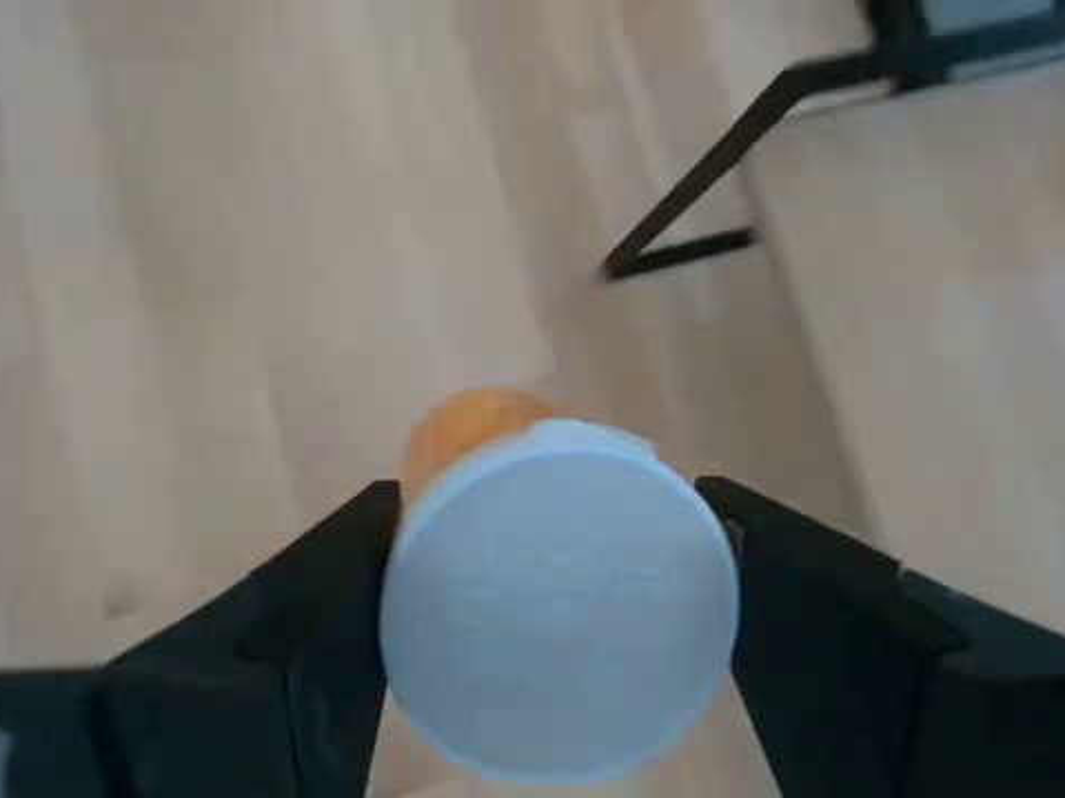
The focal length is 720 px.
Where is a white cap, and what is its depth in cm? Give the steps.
Pixel: (558, 632)
Opposite edges: (382, 602), (735, 602)
Size in the image = 735 − 382 = 353 px
True size ≈ 4.2 cm
Distance from the camera = focal length × true size ÷ size in the image = 720 × 4.2 ÷ 353 = 8.6 cm
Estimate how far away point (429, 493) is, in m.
0.085
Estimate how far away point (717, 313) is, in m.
0.380
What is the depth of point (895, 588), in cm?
7.0
